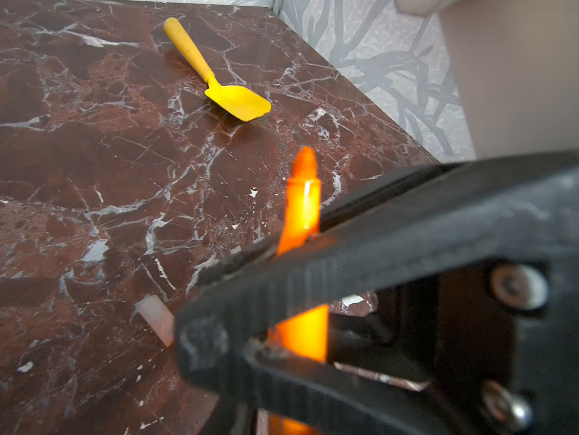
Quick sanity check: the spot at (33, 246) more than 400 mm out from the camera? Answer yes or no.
no
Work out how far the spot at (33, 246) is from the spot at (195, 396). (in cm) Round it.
about 16 cm
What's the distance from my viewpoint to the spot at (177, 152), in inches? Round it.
about 11 in
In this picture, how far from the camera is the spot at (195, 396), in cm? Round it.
about 18 cm
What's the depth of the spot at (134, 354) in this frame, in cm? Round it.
about 17 cm
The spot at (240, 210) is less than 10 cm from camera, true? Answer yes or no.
no
